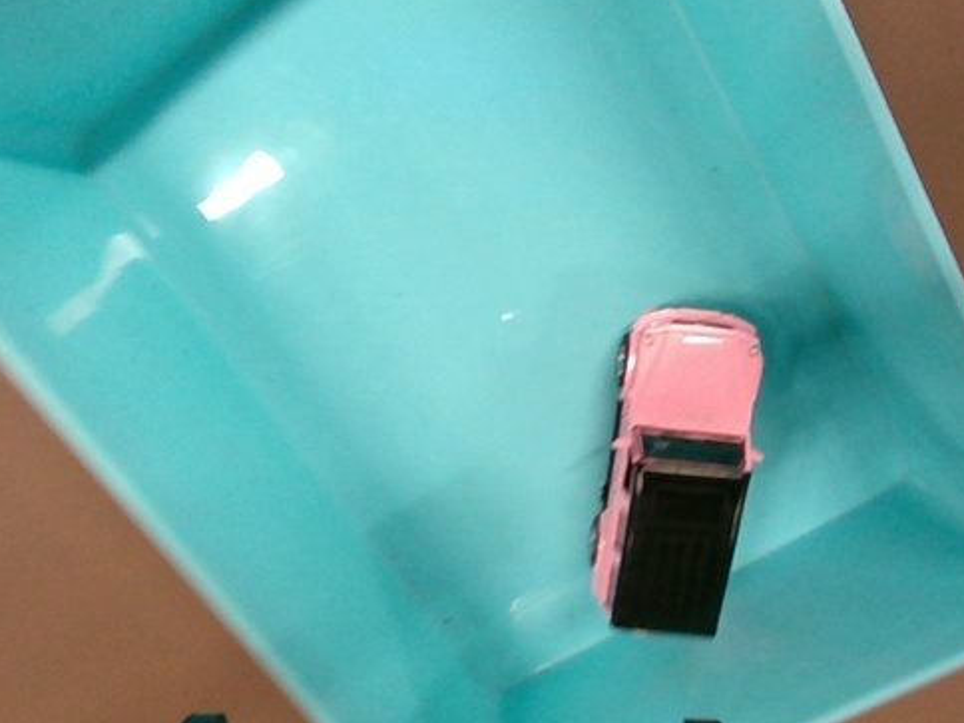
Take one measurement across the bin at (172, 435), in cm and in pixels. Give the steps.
Real span ≈ 24.7 cm
Edge pixels: (104, 481), (891, 118)
Span in pixels = √((891 - 104)² + (481 - 118)²) = 867 px
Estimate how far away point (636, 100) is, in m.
0.28
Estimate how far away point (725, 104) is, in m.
0.28
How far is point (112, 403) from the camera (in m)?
0.24
